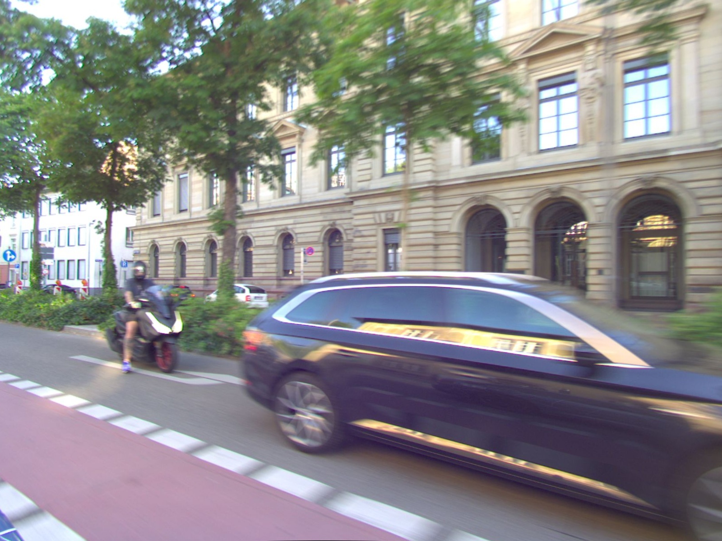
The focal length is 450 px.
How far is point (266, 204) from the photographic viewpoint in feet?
87.8

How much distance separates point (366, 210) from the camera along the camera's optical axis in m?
21.5

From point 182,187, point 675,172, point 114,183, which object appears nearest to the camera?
point 114,183

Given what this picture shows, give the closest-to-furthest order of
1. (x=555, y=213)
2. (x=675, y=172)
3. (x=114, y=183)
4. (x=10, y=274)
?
(x=114, y=183)
(x=675, y=172)
(x=555, y=213)
(x=10, y=274)

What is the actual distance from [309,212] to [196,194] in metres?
10.6

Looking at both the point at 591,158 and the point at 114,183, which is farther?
the point at 591,158

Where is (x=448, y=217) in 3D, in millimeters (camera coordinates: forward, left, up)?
(19558, -3722, 2225)

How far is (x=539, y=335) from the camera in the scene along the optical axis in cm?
387

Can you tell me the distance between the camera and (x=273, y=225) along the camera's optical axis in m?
26.2

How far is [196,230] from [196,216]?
977 millimetres

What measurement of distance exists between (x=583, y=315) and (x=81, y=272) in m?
51.3

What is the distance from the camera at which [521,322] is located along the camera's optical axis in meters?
3.73

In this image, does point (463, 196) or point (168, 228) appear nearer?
point (463, 196)

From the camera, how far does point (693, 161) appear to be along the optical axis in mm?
15180

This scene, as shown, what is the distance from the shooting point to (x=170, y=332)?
6.77m

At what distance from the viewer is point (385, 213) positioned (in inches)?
827

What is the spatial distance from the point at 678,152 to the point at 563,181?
3375mm

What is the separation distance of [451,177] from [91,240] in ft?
128

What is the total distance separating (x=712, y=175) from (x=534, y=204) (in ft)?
17.1

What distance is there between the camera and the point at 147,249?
33.7 m

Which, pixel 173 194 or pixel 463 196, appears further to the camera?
pixel 173 194

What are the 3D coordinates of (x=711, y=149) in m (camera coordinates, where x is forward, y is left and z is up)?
(14.74, -10.75, 3.64)

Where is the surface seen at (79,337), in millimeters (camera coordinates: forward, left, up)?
(10732, 7019, -1618)
